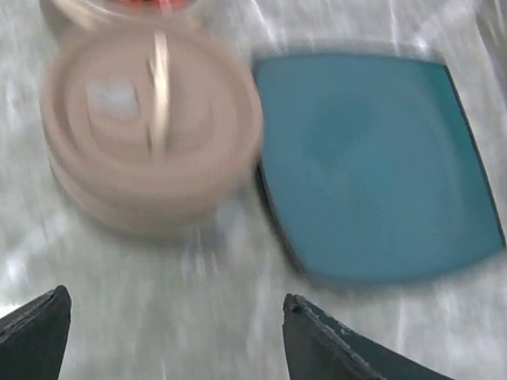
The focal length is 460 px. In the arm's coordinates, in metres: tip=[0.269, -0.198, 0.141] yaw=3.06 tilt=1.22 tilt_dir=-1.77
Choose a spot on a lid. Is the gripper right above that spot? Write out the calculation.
Lid: pixel (152, 106)
Going straight down, the gripper lands at: (119, 344)
Error right in the image ≈ 0.000 m
Error up in the image ≈ 0.112 m
Image right, in the arm's axes = (cos(yaw), sin(yaw)) = (cos(3.06), sin(3.06)) = (-0.997, 0.082)
Image up, in the arm's axes = (-sin(yaw), cos(yaw)) = (-0.082, -0.997)
Move = error right × image right + error up × image up = 0.000 × (-0.997, 0.082) + 0.112 × (-0.082, -0.997) = (-0.009, -0.112) m
Goal = tip + move = (0.269, -0.198) + (-0.009, -0.112) = (0.260, -0.310) m
Length of the move = √((-0.009)² + (-0.112)²) = 0.112 m
Lined up (within 0.02 m)? 0.112 ≥ 0.02, so no
